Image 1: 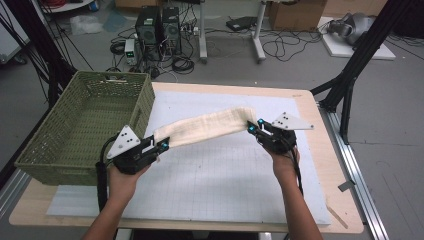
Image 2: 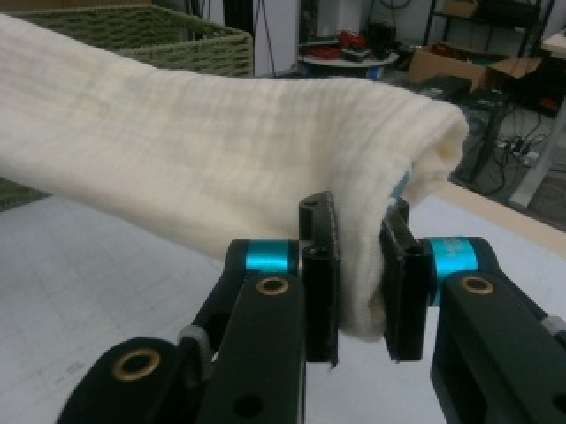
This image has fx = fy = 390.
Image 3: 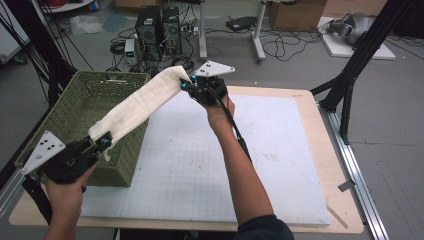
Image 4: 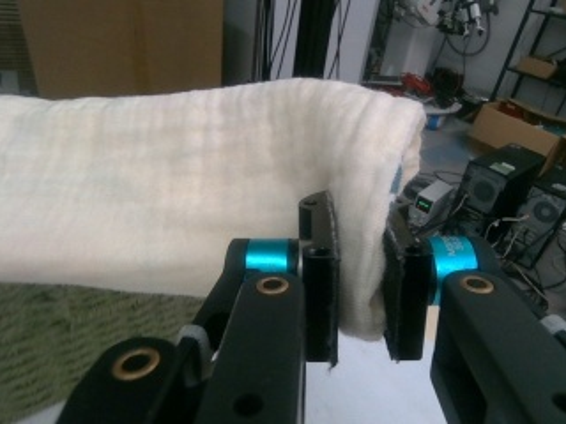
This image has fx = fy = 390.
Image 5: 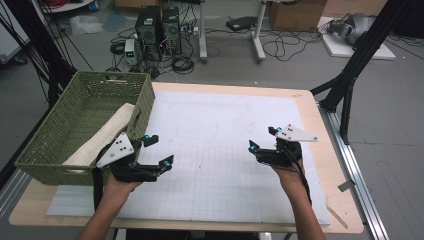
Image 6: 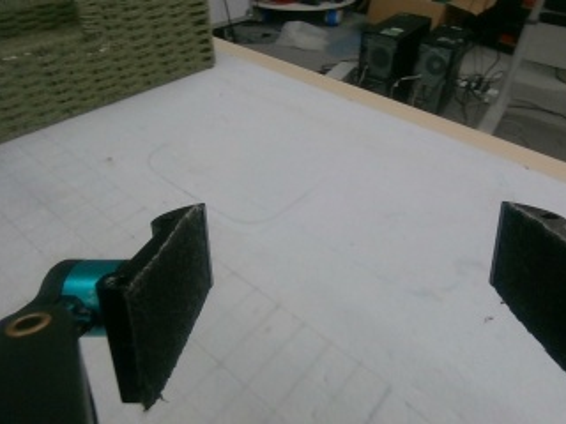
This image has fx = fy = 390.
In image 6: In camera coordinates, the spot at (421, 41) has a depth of 5.0 feet.
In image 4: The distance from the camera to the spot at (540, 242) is 4.6 feet.
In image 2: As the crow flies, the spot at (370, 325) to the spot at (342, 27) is 10.5 feet.
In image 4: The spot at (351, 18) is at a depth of 6.6 feet.
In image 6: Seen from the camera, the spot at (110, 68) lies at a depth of 1.4 feet.
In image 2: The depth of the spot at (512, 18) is 7.7 feet.
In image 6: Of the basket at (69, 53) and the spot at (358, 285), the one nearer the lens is the spot at (358, 285).
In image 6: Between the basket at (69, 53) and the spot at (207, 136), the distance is 0.5 feet.
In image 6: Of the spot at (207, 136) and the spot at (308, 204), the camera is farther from the spot at (207, 136).
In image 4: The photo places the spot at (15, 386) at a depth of 0.9 feet.
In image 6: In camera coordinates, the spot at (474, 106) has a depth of 6.0 feet.
